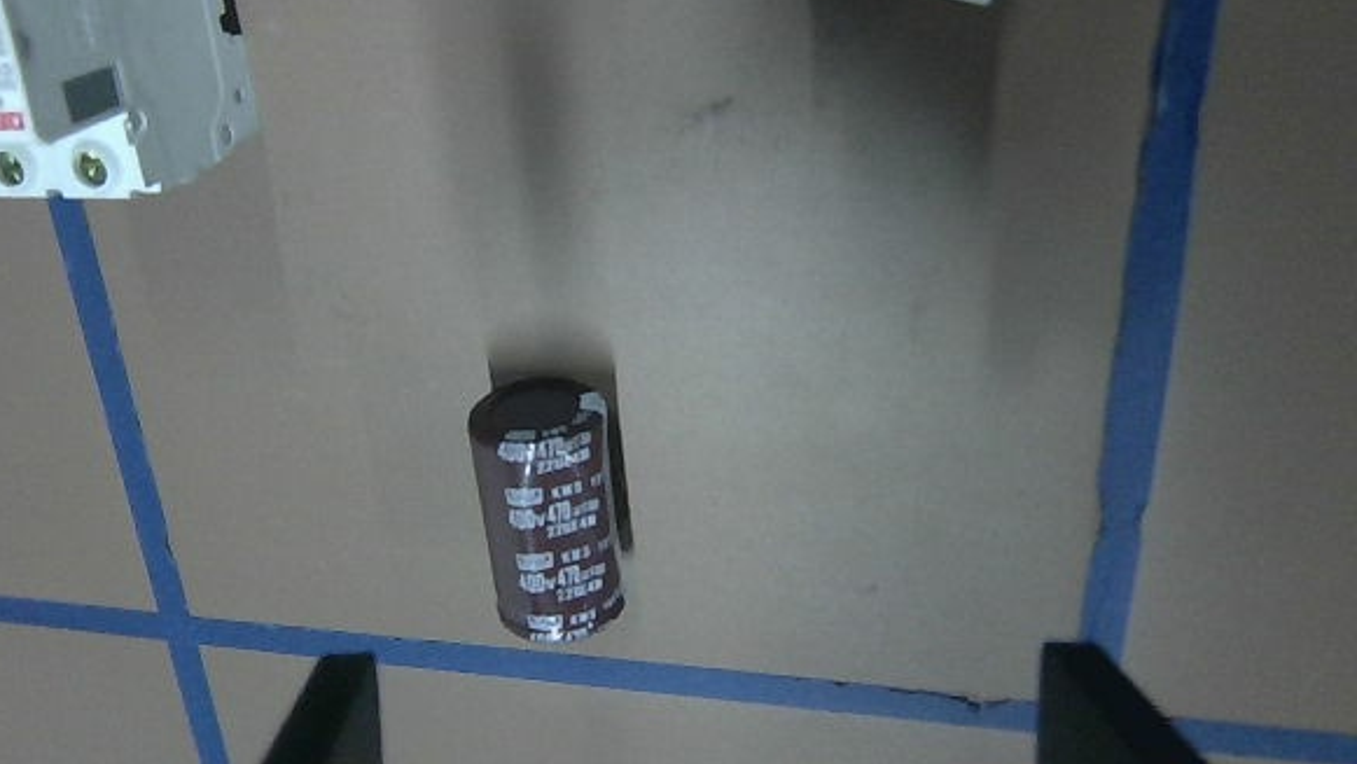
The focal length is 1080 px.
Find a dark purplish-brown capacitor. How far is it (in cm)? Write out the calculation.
Position in the image: (540, 431)
Opposite edges: (534, 379), (557, 642)
Apparent size = √((557 − 534)² + (642 − 379)²) = 264 px
Actual size ≈ 5.7 cm
Depth = focal length × actual size ÷ apparent size = 1080 × 5.7 ÷ 264 = 23.3 cm
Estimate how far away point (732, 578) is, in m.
0.256
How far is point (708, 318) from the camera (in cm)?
23.1
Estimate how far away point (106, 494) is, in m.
0.285
